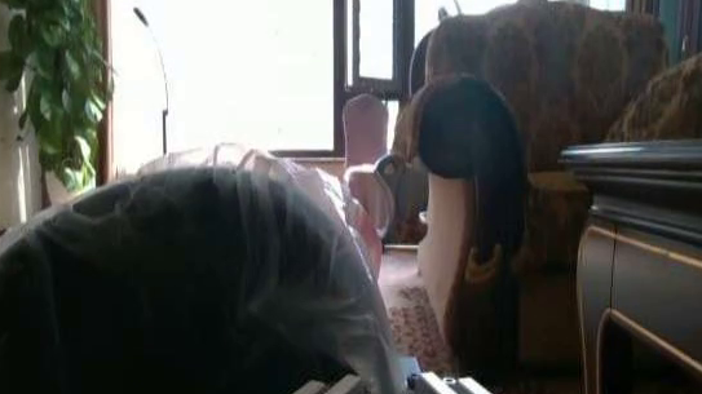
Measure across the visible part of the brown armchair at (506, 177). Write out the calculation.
Actual size: about 119.1 cm
Edges: (456, 352), (557, 3)
Size in the image = sqrt((557 - 456)^2 + (352 - 3)^2) = 363 px
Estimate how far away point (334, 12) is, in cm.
378.3
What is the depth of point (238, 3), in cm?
366.1
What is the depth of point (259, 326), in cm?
20.9
